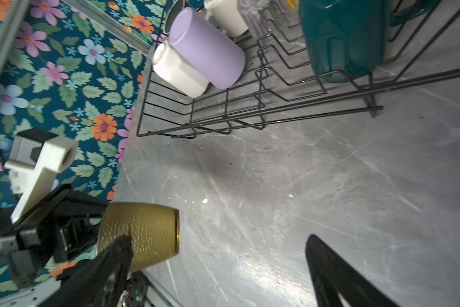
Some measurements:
Splitting the photo down the middle, which half would be wrong to throw away if the green mug at [347, 17] is needed, left or right?

Right.

In standard pixel coordinates, does the green mug at [347, 17] have a larger x-coordinate than the lilac tumbler?

Yes.

